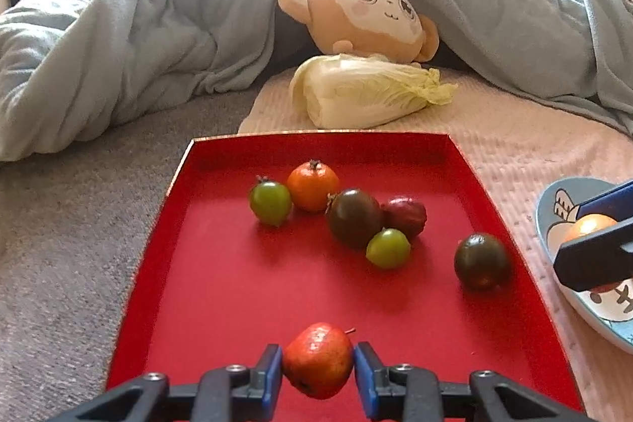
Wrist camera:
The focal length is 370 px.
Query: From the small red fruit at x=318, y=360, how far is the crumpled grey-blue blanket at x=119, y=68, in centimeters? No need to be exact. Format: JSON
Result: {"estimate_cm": 45}
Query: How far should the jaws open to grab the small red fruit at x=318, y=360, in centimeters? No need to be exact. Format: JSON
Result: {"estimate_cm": 3}
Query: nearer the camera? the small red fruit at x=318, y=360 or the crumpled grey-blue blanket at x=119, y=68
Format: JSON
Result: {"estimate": "small red fruit"}
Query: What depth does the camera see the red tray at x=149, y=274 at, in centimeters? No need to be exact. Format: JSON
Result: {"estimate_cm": 22}
